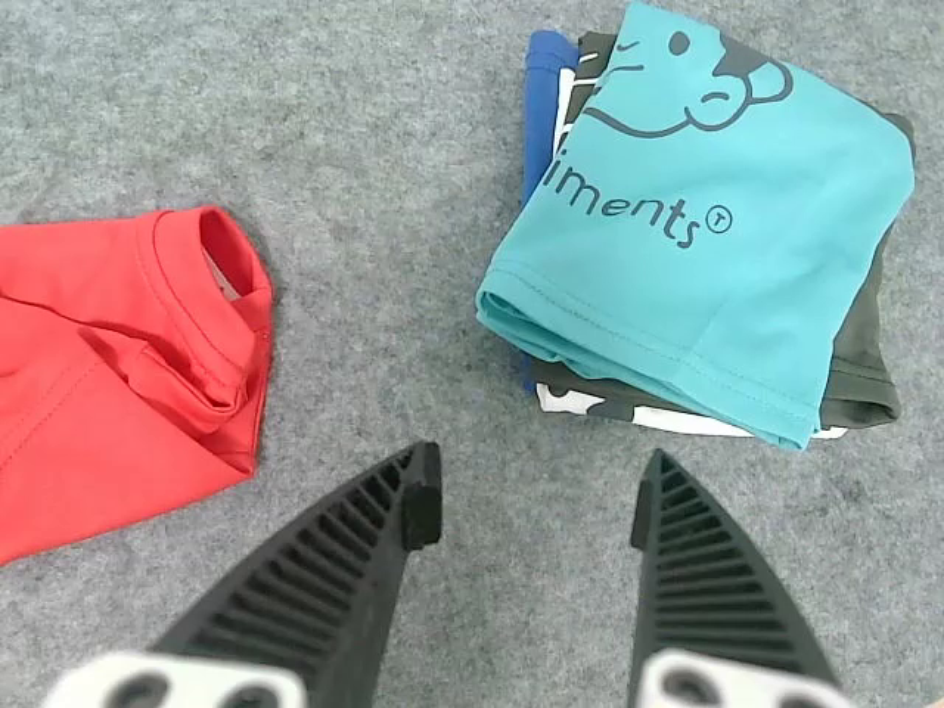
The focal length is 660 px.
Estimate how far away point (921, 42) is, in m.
0.40
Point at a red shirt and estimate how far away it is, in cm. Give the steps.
Pixel: (136, 320)
Edges: (136, 219), (136, 521)
Size in the image = 521 - 219 = 302 px
Actual size ≈ 11.9 cm
Depth = focal length * actual size / size in the image = 660 * 11.9 / 302 = 26.0 cm
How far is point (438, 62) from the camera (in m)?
0.34
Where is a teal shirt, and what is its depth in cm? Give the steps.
Pixel: (686, 257)
Edges: (553, 162), (857, 289)
Size in the image = sqrt((857 - 553)^2 + (289 - 162)^2) = 329 px
Actual size ≈ 13.3 cm
Depth = focal length * actual size / size in the image = 660 * 13.3 / 329 = 26.7 cm
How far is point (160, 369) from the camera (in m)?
0.26
